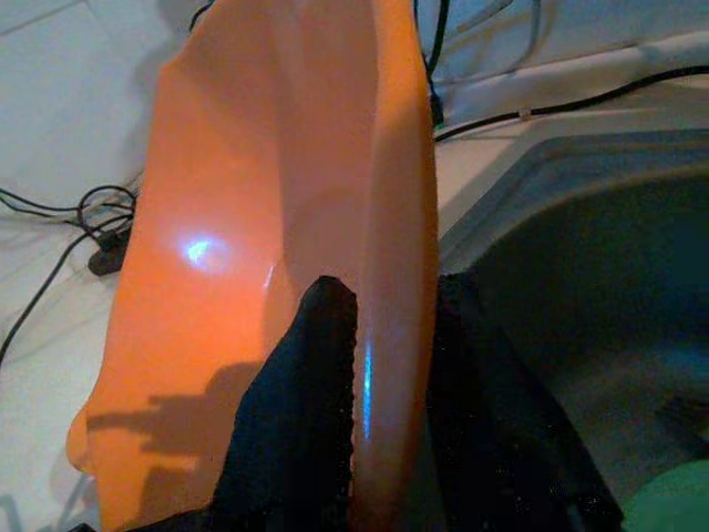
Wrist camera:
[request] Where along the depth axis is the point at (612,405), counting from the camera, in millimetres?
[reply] Estimated at 351 mm.
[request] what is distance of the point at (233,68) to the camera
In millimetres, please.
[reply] About 174 mm.
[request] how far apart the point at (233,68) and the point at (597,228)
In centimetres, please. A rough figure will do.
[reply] 26 cm or so.
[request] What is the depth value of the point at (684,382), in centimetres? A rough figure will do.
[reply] About 34 cm from the camera.
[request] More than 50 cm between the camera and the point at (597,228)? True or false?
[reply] false
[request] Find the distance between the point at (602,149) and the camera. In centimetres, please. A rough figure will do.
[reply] Its depth is about 32 cm.
